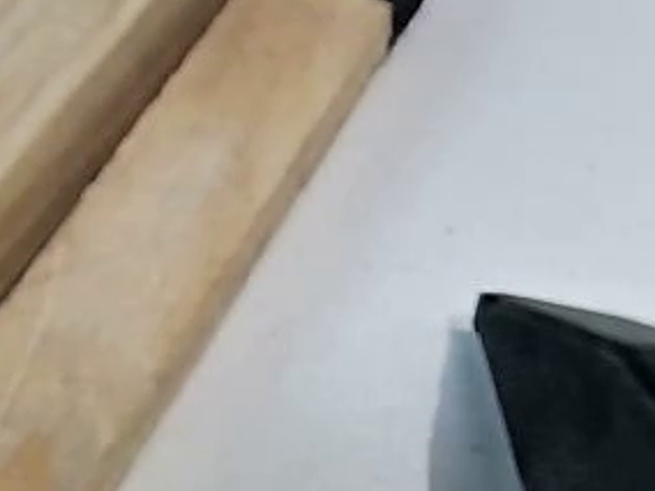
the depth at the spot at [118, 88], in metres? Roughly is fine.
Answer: 0.11 metres
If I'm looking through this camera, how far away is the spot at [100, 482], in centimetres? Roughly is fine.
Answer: 9 centimetres
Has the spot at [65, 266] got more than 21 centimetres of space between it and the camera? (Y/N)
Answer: N
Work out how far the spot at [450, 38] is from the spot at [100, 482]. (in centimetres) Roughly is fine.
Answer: 10 centimetres
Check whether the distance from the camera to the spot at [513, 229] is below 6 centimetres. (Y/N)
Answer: N
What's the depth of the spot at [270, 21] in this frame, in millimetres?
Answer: 123 millimetres
